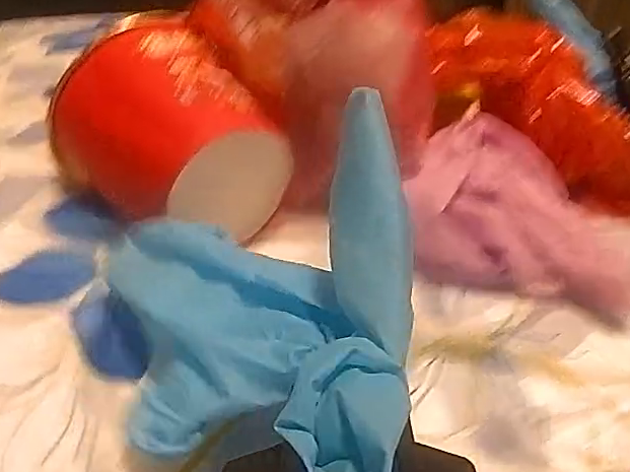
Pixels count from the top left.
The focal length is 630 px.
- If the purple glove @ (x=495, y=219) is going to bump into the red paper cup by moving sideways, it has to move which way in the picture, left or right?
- left
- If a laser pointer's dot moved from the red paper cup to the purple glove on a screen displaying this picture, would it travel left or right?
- right
